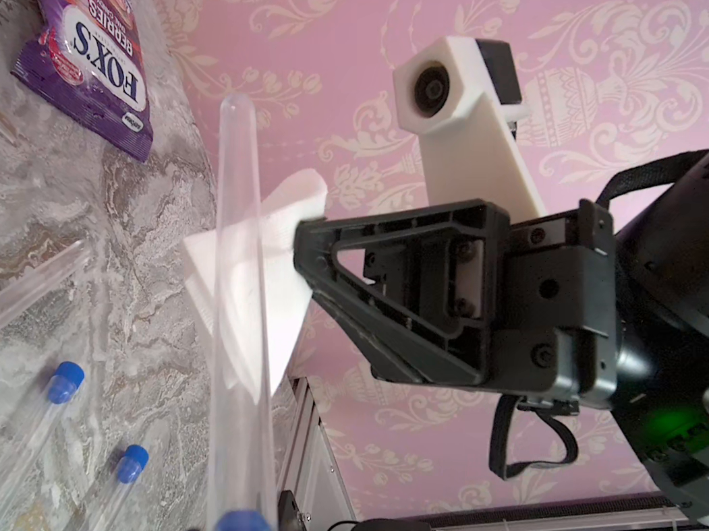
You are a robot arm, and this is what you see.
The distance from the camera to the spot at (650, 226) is 23.6 cm.
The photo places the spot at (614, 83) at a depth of 60.1 cm.
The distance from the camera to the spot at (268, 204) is 15.6 cm.
